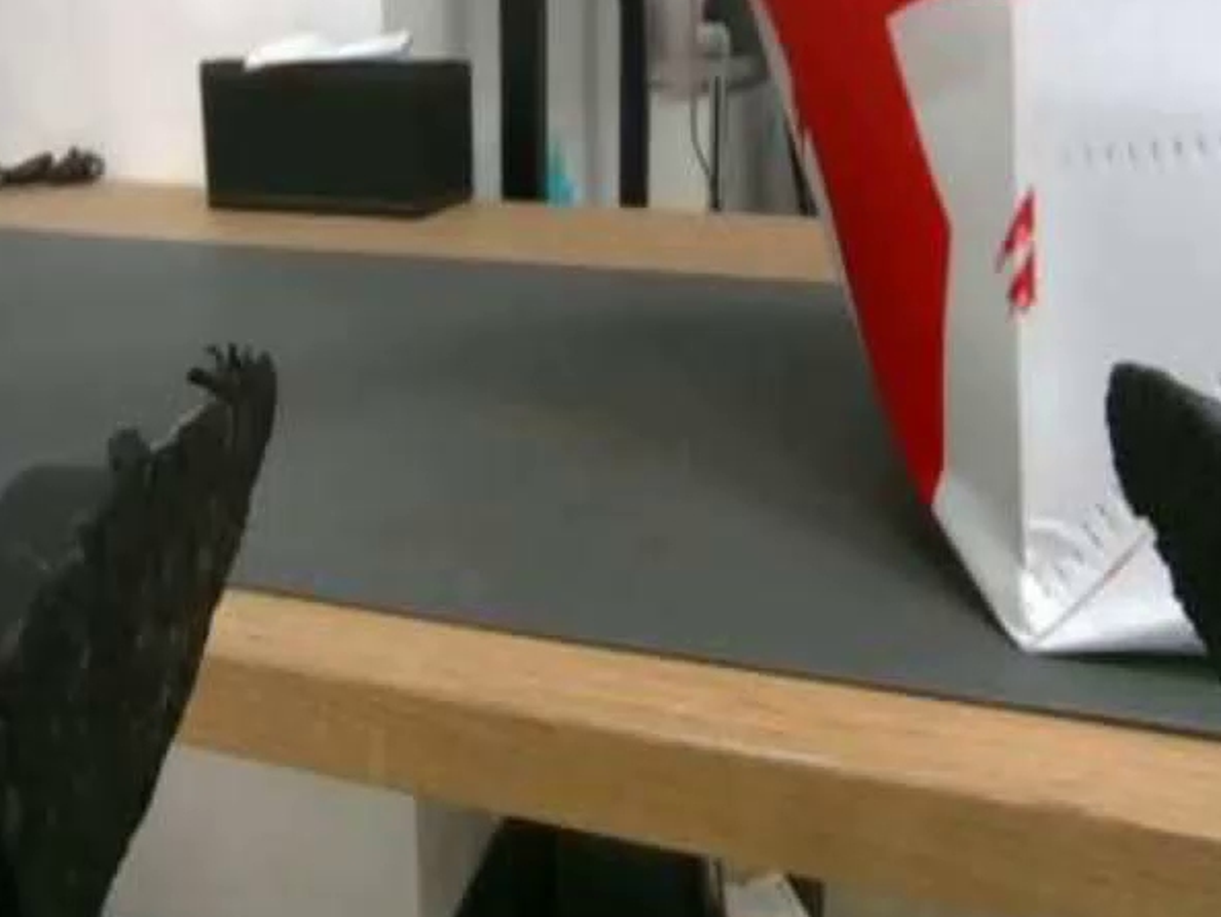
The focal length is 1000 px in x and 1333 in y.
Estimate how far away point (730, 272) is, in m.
0.655
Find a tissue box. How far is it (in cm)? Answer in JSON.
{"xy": [313, 134], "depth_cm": 83.3}
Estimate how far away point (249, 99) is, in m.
0.836
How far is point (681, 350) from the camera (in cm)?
49.8
